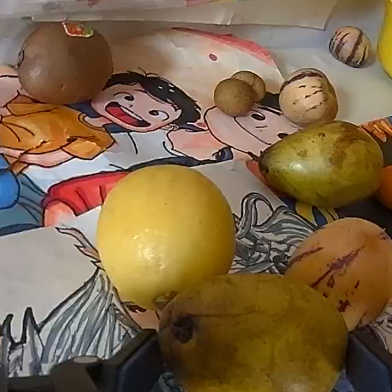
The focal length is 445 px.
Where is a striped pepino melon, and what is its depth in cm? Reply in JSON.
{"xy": [346, 269], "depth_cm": 17.6}
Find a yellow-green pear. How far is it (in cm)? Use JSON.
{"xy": [253, 347], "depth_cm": 12.4}
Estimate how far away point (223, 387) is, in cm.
12.4
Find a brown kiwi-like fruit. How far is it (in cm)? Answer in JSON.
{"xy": [65, 63], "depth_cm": 23.8}
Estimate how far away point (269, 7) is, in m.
0.403
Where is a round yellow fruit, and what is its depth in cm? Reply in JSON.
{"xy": [165, 237], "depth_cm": 15.4}
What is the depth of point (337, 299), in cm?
17.7
